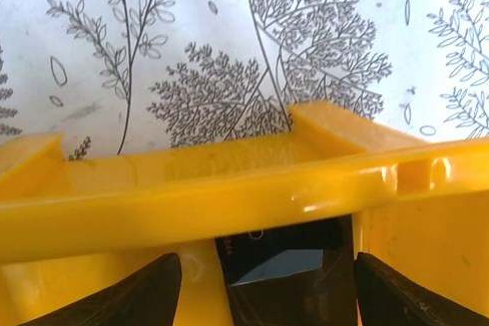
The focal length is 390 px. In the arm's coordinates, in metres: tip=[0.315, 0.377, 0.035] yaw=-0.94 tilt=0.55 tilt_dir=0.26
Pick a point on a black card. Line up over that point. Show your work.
Black card: at (288, 276)
Where the gripper would land: (263, 255)
Error right in the picture ≈ 0.010 m
Error up in the picture ≈ -0.010 m
Picture right, in the arm's axes = (cos(yaw), sin(yaw)) = (cos(-0.94), sin(-0.94)) = (0.590, -0.808)
Picture up, in the arm's axes = (-sin(yaw), cos(yaw)) = (0.808, 0.590)
Move = error right * picture right + error up * picture up = 0.010 * (0.590, -0.808) + (-0.010) * (0.808, 0.590) = (-0.002, -0.014) m
Target = tip + move = (0.315, 0.377) + (-0.002, -0.014) = (0.313, 0.363) m
Distance to move = sqrt((-0.002)^2 + (-0.014)^2) = 0.014 m
Lined up already (within 0.02 m)? 0.014 < 0.02, so yes
